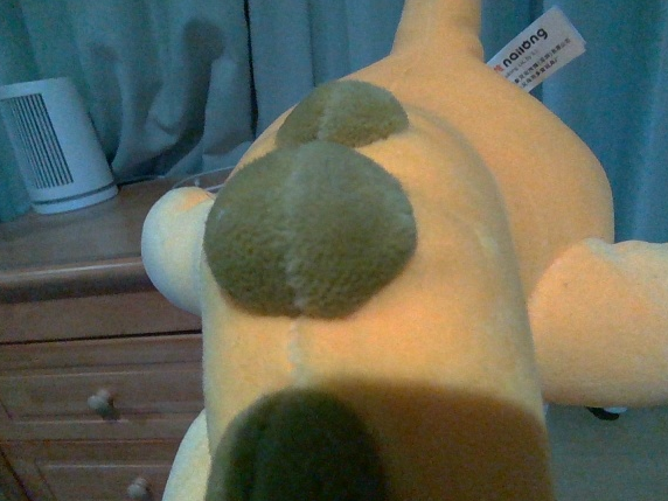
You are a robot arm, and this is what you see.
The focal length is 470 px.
**How far does the camera sit from the surface at column 301, row 12?**
25.9 inches

**Has the surface at column 285, row 329 got more than 5 inches of space between it and the camera?**
No

**How far back from the lens is the surface at column 68, row 140?**
27.6 inches

**Tell me which of the surface at column 161, row 349 and the surface at column 105, row 491 sits nearer to the lens.**
The surface at column 161, row 349

**i need the depth for the surface at column 394, row 133**
3.2 inches

**Is the separation between the surface at column 592, row 396 and the camera under 8 inches?**
Yes

**What's the spatial distance between the surface at column 161, row 349 and the surface at column 592, row 396?**
19.6 inches

